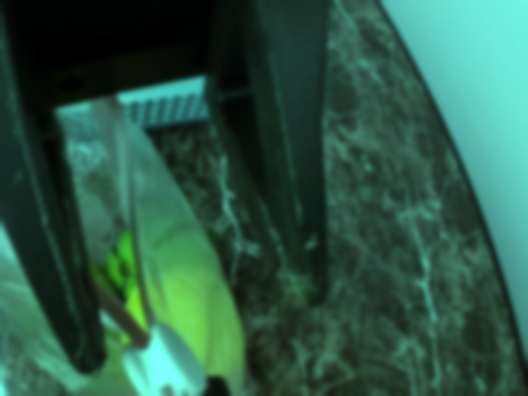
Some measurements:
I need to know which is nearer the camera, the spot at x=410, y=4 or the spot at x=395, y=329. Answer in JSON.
{"value": "spot at x=395, y=329"}
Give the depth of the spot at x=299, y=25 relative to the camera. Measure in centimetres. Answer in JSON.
{"value_cm": 7.1}
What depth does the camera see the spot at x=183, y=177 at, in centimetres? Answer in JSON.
{"value_cm": 46.8}
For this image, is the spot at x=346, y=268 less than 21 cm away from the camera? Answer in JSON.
{"value": false}
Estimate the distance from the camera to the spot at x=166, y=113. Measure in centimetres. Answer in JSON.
{"value_cm": 44.4}
